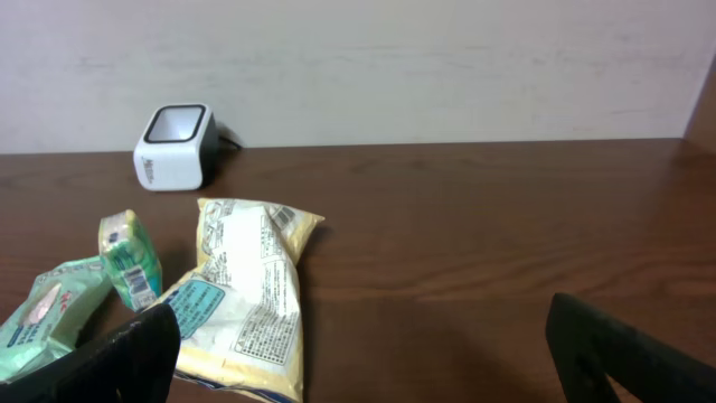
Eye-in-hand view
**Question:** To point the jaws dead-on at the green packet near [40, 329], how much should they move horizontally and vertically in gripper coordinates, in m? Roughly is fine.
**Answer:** You'd move 0.23 meters left and 0.13 meters down.

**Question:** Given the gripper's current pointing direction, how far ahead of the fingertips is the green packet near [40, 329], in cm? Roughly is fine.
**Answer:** Around 13 centimeters to go.

